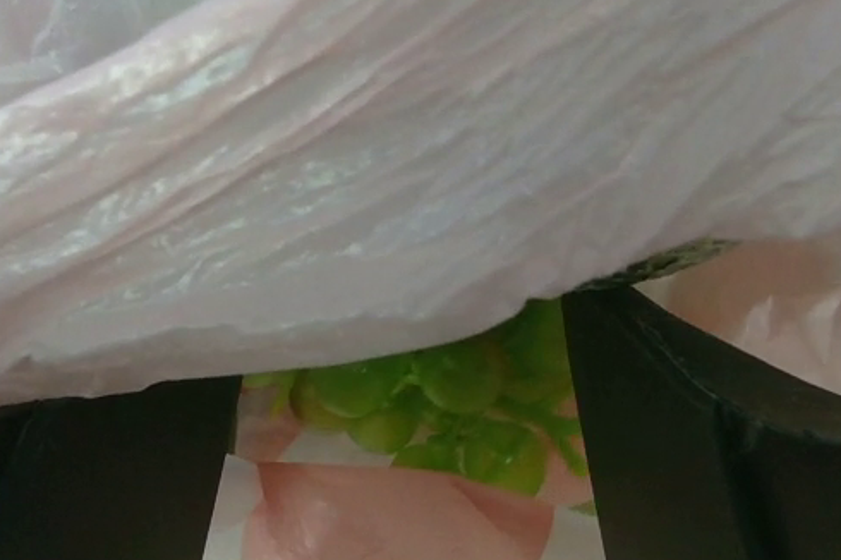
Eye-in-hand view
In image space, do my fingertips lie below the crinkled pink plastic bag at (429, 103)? Yes.
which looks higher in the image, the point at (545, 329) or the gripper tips In the image, the gripper tips appear higher than the point at (545, 329).
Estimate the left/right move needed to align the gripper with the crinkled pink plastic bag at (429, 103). 0.5cm right to line up with the crinkled pink plastic bag at (429, 103).
